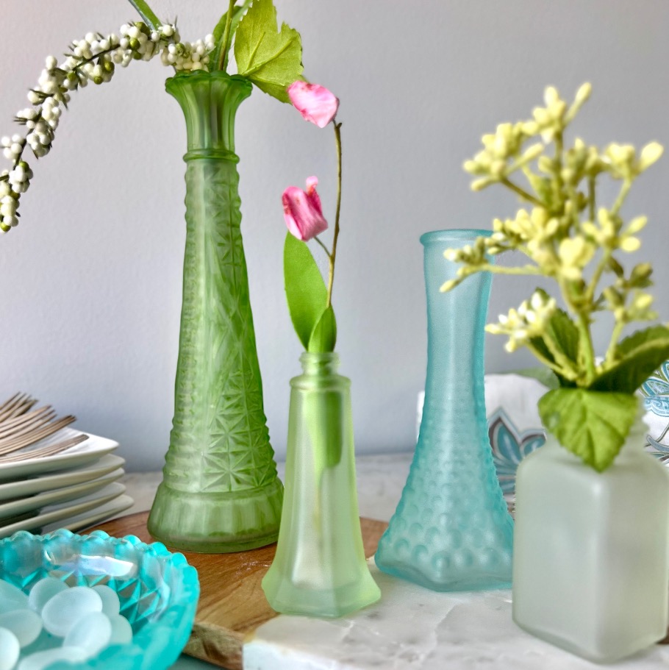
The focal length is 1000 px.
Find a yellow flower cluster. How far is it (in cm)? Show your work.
Location: (561, 229)
Endpoints: (545, 90), (585, 384)
Size in the image = √((585 - 545)² + (384 - 90)²) = 297 px
Real size ≈ 10.3 cm
Depth = focal length × real size / size in the image = 1000 × 10.3 / 297 = 34.7 cm
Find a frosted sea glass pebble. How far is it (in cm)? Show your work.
Location: (69, 609)
Endpoints: (44, 625), (96, 593)
Size in the image = √((96 - 44)² + (625 - 593)²) = 61 px
Real size ≈ 2.3 cm
Depth = focal length × real size / size in the image = 1000 × 2.3 / 61 = 37.7 cm
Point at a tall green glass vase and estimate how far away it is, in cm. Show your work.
Location: (215, 351)
Endpoints: (211, 75), (218, 549)
Size in the image = √((218 - 211)² + (549 - 75)²) = 474 px
Real size ≈ 22.3 cm
Depth = focal length × real size / size in the image = 1000 × 22.3 / 474 = 47.0 cm
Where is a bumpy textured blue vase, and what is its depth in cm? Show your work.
Location: (452, 447)
Endpoints: (449, 588), (455, 232)
Size in the image = √((455 - 449)² + (588 - 232)²) = 356 px
Real size ≈ 15.4 cm
Depth = focal length × real size / size in the image = 1000 × 15.4 / 356 = 43.3 cm
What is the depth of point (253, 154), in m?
0.631
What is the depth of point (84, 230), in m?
0.611
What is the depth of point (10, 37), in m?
0.587
